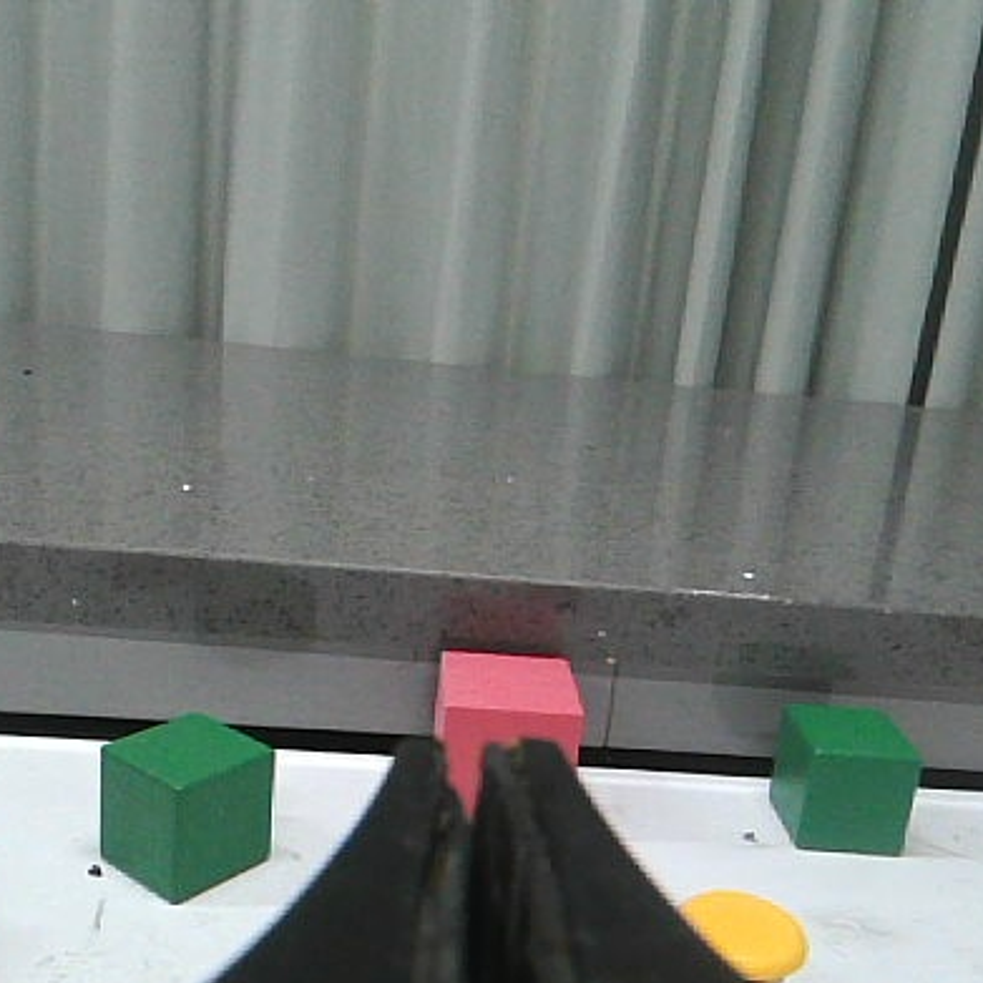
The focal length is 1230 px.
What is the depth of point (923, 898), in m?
0.52
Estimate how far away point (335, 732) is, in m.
0.60
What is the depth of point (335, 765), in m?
0.58
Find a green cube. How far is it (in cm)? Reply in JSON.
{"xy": [184, 785], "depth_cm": 45.3}
